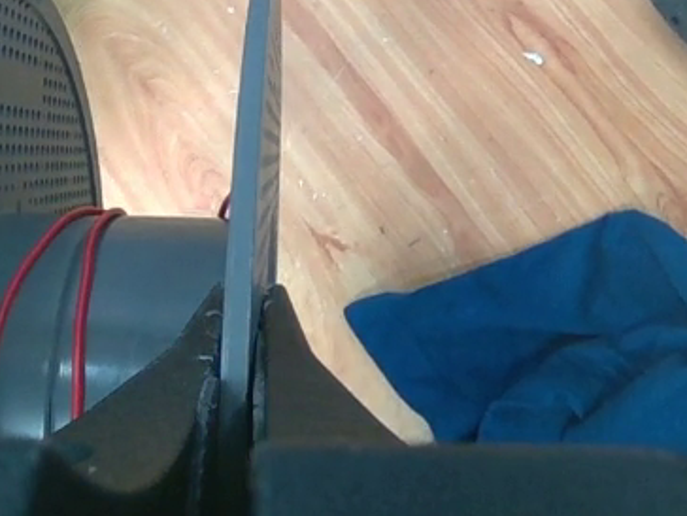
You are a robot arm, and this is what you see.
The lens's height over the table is 17.5 inches.
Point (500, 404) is 1.3 inches above the table.
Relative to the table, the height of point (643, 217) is 0.6 inches.
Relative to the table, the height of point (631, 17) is 0.0 inches.
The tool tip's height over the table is 11.7 inches.
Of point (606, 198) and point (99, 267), point (99, 267) is higher.
